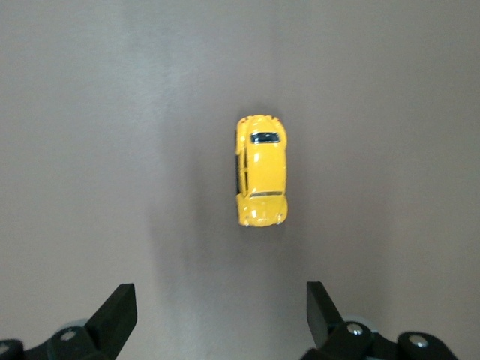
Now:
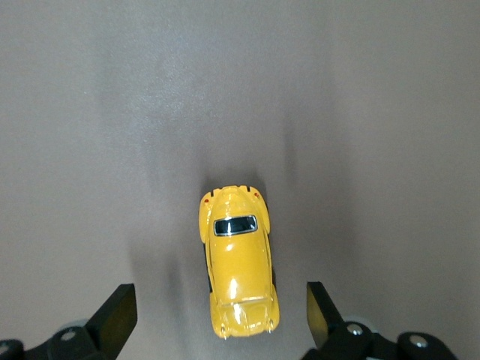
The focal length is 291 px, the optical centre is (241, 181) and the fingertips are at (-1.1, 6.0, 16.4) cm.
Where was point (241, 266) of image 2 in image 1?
[266, 166]
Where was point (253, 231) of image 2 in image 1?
[276, 142]
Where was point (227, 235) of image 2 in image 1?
[258, 143]
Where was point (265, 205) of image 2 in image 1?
[285, 131]
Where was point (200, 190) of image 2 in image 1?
[236, 118]
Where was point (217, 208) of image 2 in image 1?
[251, 126]
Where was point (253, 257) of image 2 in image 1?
[275, 161]
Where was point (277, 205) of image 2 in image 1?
[291, 132]
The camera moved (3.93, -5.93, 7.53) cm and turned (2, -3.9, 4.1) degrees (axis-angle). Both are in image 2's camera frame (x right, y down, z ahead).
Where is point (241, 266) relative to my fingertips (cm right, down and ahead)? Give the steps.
In image 1: (266, 166)
Lens distortion: small
Corrected for the turn = (266, 166) rotated by (-2, 3.9, -4.1) degrees = (285, 174)
Parallax in y = 174 - 266 = -92 px
Pixels from centre = 174 - 181 = -7 px
Depth = (focal length × move down - pixels from centre × move ahead) / parallax = (291 × (-5.93) - (-7) × 7.53) / (-92) = (-1725.63 - (-52.71)) / (-92) = -1672.92 / (-92) = 18.2 cm
Right of the camera = (x - centre x) × depth / focal length = (241 - 241) × 18.2 / 291 = 0.0 cm
Down from the camera = (y - centre y) × depth / focal length = (266 - 181) × 18.2 / 291 = 5.3 cm
From the fingertips = (right, down, depth) - fingertips = (0.0, 5.3, 18.2) - (-1.1, 6.0, 16.4) = (1.1, -0.7, 1.8) cm
Is that point where the fingertips would close? no
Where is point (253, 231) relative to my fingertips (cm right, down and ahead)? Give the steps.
In image 1: (276, 142)
Lens distortion: small
Corrected for the turn = (276, 142) rotated by (-2, 3.9, -4.1) degrees = (294, 149)
Parallax in y = 149 - 231 = -82 px
Pixels from centre = 149 - 181 = -32 px
Depth = (focal length × move down - pixels from centre × move ahead) / parallax = (291 × (-5.93) - (-32) × 7.53) / (-82) = (-1725.63 - (-240.96)) / (-82) = -1484.67 / (-82) = 18.1 cm
Right of the camera = (x - centre x) × depth / focal length = (253 - 241) × 18.1 / 291 = 0.7 cm
Down from the camera = (y - centre y) × depth / focal length = (231 - 181) × 18.1 / 291 = 3.1 cm
From the fingertips = (right, down, depth) - fingertips = (0.7, 3.1, 18.1) - (-1.1, 6.0, 16.4) = (1.8, -2.9, 1.7) cm
Is that point where the fingertips would close? no
